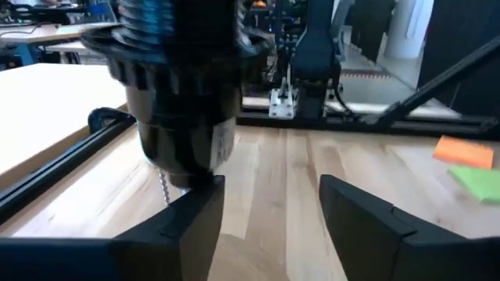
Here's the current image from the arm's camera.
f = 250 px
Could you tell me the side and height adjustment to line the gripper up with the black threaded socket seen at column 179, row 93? 2.9 cm left, then 4.5 cm up
